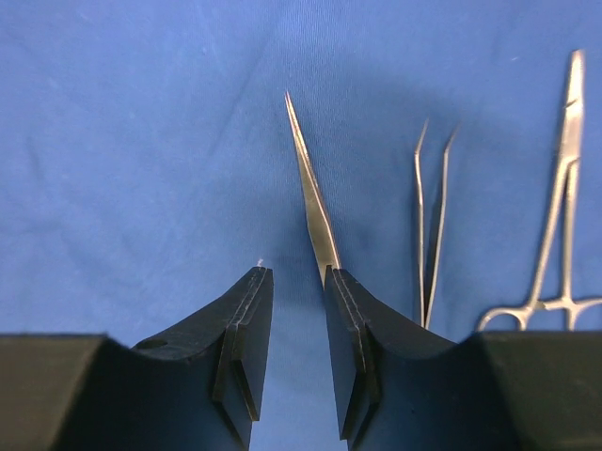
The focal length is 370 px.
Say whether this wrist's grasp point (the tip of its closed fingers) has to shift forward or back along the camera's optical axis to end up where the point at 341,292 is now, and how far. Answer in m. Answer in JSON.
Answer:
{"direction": "back", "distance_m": 0.039}

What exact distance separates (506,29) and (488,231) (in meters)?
0.082

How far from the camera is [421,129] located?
0.150 metres

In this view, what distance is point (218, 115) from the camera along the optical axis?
0.477 ft

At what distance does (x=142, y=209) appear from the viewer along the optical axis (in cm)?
15.6

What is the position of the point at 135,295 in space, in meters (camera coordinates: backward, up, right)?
(-0.167, -0.032, -0.074)

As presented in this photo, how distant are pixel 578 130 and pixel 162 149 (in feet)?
0.560

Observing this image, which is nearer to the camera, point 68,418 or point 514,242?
point 68,418

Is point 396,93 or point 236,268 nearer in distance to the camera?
point 396,93

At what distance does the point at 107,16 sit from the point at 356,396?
14.9 centimetres

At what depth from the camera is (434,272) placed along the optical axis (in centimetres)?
16.8

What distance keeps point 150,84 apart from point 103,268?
8.2 centimetres

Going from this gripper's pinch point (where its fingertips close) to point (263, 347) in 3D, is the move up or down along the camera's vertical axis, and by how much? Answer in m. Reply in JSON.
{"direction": "down", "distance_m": 0.025}

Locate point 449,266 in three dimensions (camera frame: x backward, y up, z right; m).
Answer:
(-0.169, -0.019, 0.069)

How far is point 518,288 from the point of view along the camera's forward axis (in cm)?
17.4

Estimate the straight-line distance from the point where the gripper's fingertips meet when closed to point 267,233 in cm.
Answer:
2.2

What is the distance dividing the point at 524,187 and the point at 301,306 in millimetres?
112

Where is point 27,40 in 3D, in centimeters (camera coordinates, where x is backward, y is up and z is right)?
(-13.4, 6.7, -9.9)

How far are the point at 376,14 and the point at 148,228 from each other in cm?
12.5

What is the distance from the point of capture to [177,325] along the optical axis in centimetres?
8.5

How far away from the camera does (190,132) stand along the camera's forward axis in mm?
147

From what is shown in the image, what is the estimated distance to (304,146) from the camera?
15.0cm

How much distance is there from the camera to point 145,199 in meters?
0.154

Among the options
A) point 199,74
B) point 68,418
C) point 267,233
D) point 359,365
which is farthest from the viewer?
point 267,233

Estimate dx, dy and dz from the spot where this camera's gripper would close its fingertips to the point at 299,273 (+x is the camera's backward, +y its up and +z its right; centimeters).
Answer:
(-1.8, -0.4, 0.3)

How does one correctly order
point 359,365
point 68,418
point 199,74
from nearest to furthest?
point 68,418
point 359,365
point 199,74

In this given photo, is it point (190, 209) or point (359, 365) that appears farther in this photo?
point (190, 209)
